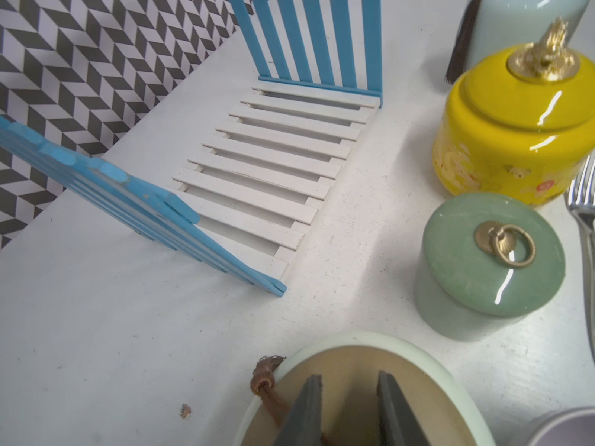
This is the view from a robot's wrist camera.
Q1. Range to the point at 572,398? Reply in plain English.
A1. Along the camera's viewing axis, the point at 572,398 is 0.14 m out.

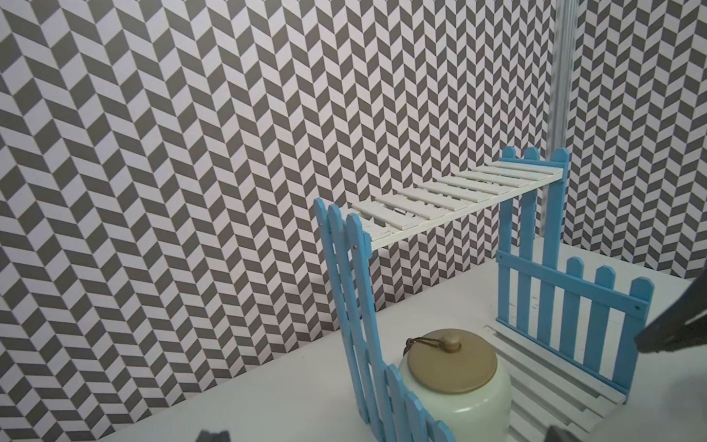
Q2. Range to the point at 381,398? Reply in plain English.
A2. Along the camera's viewing axis, the point at 381,398 is 0.33 m out.

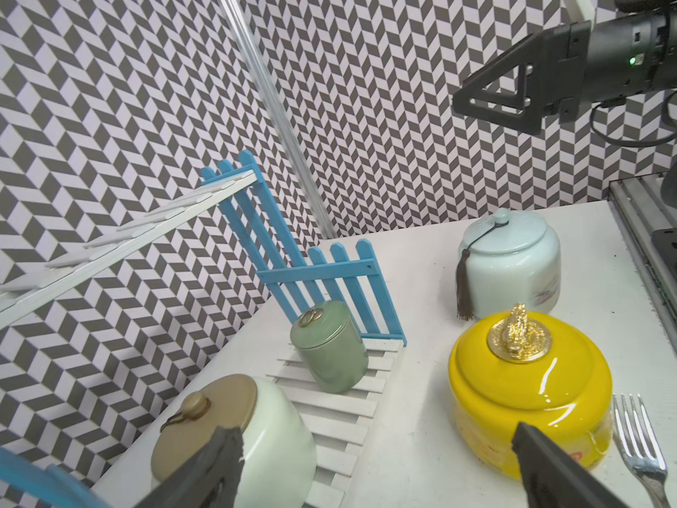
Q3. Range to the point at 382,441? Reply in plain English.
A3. Along the camera's viewing axis, the point at 382,441 is 0.30 m out.

